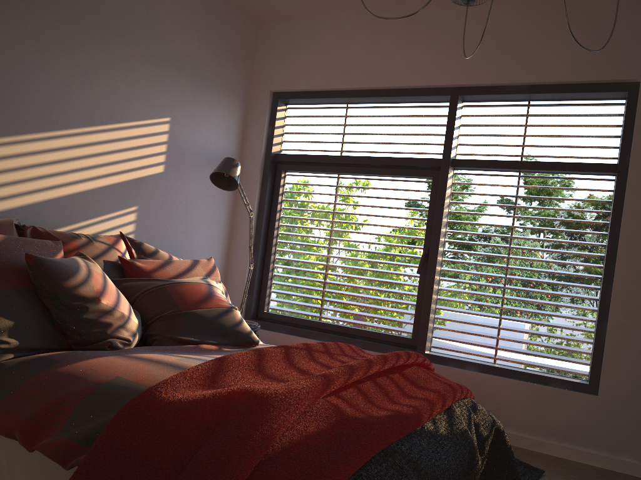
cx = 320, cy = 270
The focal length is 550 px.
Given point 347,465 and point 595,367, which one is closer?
point 347,465

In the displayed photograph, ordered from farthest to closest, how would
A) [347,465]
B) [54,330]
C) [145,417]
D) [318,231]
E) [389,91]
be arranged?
1. [318,231]
2. [389,91]
3. [54,330]
4. [145,417]
5. [347,465]

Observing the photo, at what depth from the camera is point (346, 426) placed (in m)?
1.66

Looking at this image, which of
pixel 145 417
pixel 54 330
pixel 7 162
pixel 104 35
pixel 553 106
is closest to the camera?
pixel 145 417

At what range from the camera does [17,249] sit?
92.0 inches

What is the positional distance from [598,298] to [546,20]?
1829 mm

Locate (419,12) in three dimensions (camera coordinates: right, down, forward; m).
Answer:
(0.71, -1.85, 3.97)

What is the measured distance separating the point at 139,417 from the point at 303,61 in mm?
3501

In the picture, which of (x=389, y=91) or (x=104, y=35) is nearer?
(x=104, y=35)

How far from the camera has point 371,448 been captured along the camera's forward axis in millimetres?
1588

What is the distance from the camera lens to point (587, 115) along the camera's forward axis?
11.9 ft

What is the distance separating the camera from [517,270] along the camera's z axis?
3.76 m

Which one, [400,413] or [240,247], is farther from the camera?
[240,247]

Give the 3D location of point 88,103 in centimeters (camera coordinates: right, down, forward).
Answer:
(-134, -97, 321)

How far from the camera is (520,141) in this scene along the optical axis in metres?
3.79

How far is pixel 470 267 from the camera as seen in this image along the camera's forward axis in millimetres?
3903

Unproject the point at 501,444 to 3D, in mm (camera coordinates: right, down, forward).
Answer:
(895, 861, 2746)

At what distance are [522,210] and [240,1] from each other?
2.62 metres

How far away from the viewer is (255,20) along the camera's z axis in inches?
179

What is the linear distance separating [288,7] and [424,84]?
1239mm

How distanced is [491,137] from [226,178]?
6.10 ft

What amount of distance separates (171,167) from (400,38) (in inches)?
74.8

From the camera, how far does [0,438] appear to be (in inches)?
76.5
